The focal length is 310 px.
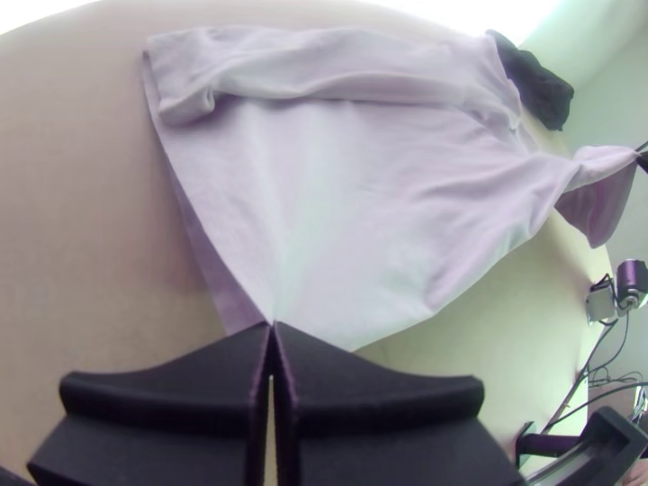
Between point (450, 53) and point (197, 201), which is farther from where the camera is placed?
point (450, 53)

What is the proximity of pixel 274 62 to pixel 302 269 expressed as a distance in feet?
0.671

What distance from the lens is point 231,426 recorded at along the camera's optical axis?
0.036 meters

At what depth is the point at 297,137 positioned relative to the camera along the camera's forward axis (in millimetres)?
263

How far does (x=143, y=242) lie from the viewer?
0.195 metres

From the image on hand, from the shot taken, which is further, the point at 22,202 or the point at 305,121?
the point at 305,121

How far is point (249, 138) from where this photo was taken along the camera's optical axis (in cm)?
24.1

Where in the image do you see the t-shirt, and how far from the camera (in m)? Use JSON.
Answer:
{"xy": [364, 199], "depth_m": 0.264}

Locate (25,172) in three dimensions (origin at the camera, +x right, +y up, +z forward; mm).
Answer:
(-251, 65, 168)

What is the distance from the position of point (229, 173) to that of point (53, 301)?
0.167 metres

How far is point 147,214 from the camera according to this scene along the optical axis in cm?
20.2

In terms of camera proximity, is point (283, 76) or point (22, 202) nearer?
point (22, 202)

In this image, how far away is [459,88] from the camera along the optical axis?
0.373 meters

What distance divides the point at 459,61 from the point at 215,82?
39.0cm

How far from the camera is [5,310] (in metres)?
0.134

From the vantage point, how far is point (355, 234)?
0.242 metres

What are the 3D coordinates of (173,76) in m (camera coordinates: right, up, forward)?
(-0.138, 0.164, 0.243)

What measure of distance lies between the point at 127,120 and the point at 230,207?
0.443 feet
